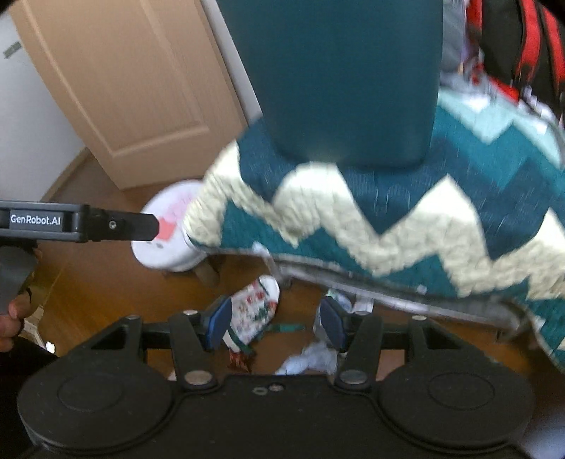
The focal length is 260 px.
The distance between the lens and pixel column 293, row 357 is 52.3 cm.
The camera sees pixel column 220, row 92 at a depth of 68.8 cm.
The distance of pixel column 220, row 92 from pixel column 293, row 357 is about 74.2 cm.
